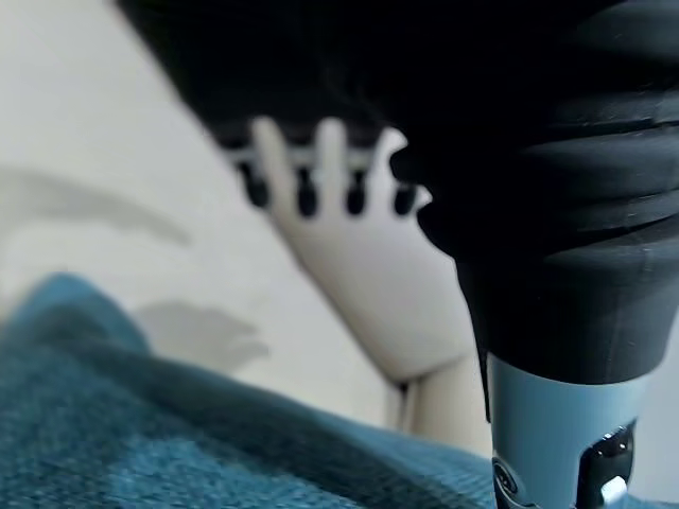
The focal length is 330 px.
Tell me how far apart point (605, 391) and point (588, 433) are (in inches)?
0.47

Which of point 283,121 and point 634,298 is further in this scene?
point 283,121

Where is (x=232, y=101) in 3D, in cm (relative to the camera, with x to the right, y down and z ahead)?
(-3.3, -5.0, 9.7)

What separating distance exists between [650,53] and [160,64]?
0.10m

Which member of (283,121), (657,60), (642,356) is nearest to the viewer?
(657,60)

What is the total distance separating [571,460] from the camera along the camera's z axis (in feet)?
0.26

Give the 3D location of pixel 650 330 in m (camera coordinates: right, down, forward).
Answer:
(0.062, 0.012, 0.067)

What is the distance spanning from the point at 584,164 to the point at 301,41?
6.6 cm

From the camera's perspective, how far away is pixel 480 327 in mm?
81

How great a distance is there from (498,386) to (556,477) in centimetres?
2.6

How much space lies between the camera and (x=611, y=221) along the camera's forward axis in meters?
0.06

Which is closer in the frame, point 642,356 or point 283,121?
point 642,356

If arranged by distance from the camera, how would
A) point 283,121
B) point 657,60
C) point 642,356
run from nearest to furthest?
1. point 657,60
2. point 642,356
3. point 283,121

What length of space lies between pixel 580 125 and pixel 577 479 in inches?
3.18

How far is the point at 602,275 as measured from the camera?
0.199 feet

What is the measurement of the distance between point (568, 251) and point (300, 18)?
0.07 m

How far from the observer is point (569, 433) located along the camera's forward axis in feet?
0.25

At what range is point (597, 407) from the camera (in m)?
0.07

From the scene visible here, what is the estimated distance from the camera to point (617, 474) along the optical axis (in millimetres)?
81

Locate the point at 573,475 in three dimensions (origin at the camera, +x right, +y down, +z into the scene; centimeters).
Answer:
(5.5, 4.9, 8.0)

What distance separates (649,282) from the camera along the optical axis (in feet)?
0.20

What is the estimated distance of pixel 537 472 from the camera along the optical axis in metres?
0.08

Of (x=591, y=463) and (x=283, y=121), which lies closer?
(x=591, y=463)
